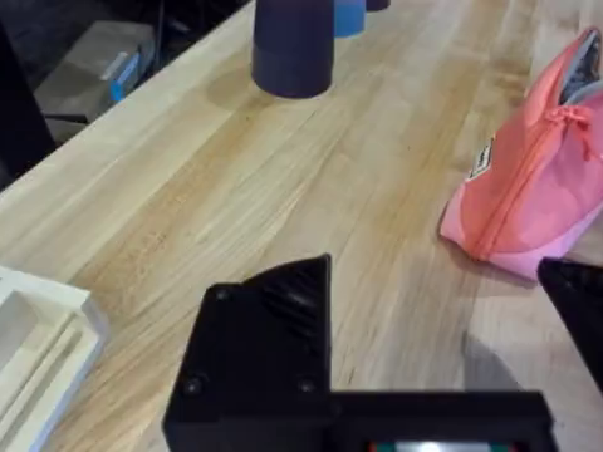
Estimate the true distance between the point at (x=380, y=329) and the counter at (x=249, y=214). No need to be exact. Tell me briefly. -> About 121 mm, straight-line.
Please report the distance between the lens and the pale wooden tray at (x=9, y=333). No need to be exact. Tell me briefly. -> It's 231 mm away.
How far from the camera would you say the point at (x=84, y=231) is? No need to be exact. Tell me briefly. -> Roughly 304 mm.
